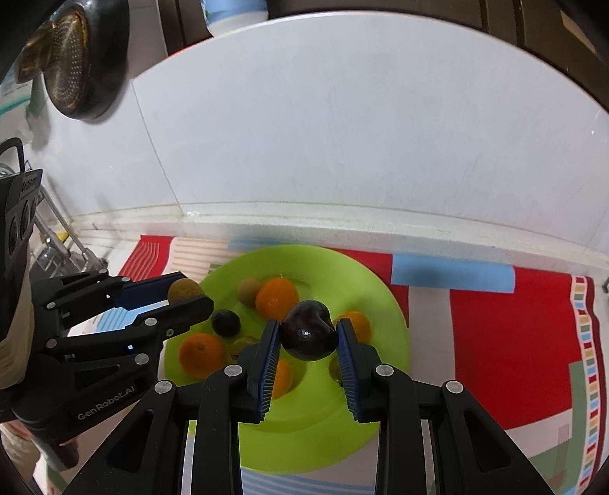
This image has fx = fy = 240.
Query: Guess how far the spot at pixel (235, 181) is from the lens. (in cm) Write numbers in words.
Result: twenty-four centimetres
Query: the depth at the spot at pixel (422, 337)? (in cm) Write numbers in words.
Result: nineteen centimetres
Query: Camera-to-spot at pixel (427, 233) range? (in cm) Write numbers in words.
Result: twenty-two centimetres
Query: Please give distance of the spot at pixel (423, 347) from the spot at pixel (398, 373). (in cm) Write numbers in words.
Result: fourteen centimetres
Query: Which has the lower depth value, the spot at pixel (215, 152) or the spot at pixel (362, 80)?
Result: the spot at pixel (362, 80)
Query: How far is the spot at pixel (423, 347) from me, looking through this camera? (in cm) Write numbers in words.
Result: eighteen centimetres
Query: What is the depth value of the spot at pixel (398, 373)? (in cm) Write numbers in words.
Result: seven centimetres
